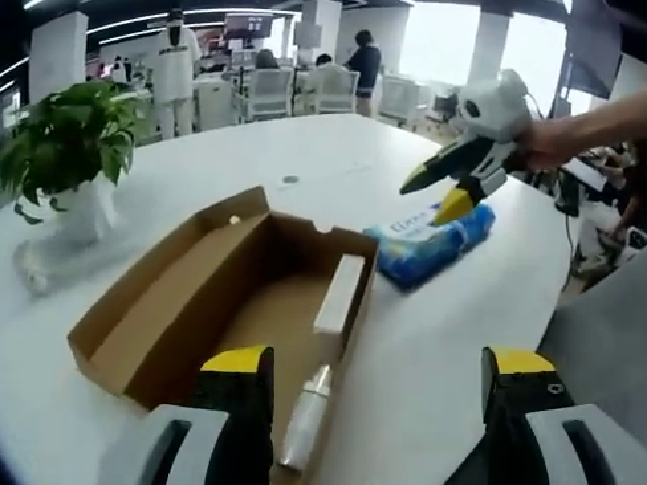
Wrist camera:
What's the z-distance of point (357, 1) from the camera? Give it in centimetres. Answer: 453
How far do you reckon point (322, 297) is from point (572, 130)? Give it in centimetres. Answer: 39
How far away does point (410, 391) sit from the point where this was shot? Give it in centimetres. Answer: 26
